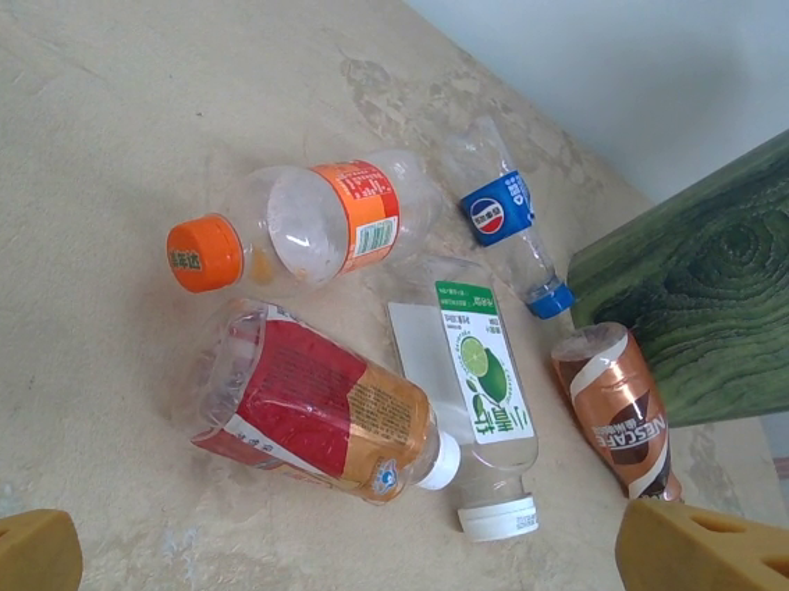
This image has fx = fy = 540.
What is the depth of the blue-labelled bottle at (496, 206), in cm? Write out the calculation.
Actual size ≈ 15.6 cm
Edges: (460, 133), (552, 316)
Size in the image = √((552 − 460)² + (316 − 133)²) = 205 px
Distance = focal length × actual size ÷ size in the image = 540 × 15.6 ÷ 205 = 41.1 cm
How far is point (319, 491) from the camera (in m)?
0.260
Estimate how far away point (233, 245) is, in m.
0.223
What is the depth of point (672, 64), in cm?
56.6
